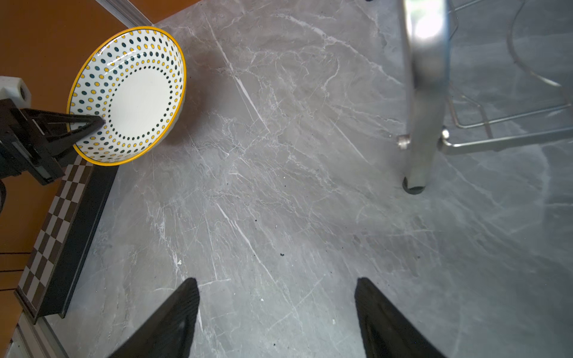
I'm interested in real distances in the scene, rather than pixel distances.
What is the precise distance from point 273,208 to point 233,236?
0.06m

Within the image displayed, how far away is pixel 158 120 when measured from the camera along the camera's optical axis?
0.992 ft

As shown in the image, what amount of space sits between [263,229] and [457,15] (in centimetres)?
28.1

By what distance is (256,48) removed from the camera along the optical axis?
32.5cm

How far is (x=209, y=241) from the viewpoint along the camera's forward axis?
0.26 m

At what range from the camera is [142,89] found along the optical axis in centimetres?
32.3

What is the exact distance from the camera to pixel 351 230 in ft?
0.61

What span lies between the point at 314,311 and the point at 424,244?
10.7 centimetres

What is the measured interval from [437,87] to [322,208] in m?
0.14

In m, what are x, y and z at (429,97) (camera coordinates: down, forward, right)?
(-0.028, 0.077, 0.057)

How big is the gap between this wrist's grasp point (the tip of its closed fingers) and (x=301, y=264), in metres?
0.11

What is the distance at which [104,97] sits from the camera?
1.084ft

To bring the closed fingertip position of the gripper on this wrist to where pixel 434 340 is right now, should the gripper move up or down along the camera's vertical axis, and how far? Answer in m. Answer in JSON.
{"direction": "down", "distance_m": 0.059}

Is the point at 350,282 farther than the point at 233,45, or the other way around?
the point at 233,45

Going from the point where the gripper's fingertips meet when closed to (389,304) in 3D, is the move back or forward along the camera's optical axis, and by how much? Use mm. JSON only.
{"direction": "back", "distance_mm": 21}

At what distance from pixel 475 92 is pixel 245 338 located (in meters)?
0.30

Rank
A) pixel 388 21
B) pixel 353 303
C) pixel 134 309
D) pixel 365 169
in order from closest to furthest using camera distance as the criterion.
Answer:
pixel 353 303
pixel 365 169
pixel 388 21
pixel 134 309

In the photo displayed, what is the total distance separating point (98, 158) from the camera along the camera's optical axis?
282mm

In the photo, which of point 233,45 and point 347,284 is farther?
point 233,45

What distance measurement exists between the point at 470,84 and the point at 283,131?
0.596 feet

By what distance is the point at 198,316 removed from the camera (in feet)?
0.78

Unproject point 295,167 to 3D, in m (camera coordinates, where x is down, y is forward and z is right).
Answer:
(-0.008, 0.231, 0.018)

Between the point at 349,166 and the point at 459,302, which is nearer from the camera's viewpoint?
the point at 459,302

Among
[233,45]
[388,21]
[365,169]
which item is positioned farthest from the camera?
[233,45]

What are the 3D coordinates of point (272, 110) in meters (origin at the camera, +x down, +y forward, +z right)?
(-0.081, 0.271, -0.010)

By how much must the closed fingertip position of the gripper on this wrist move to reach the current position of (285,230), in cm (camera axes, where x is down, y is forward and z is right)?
(0.5, 12.1, 0.5)

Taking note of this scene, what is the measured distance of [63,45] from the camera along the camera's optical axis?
1.544ft
